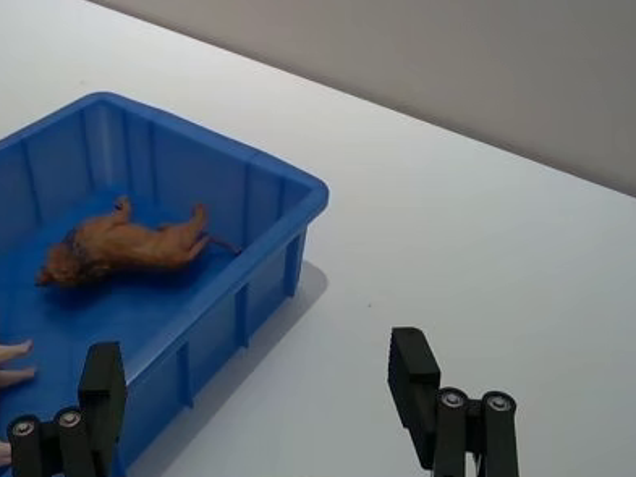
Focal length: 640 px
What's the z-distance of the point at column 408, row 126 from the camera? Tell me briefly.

55cm from the camera.

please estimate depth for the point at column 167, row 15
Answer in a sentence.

The point at column 167, row 15 sits about 65cm away.

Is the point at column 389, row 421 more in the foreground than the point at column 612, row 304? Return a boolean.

true

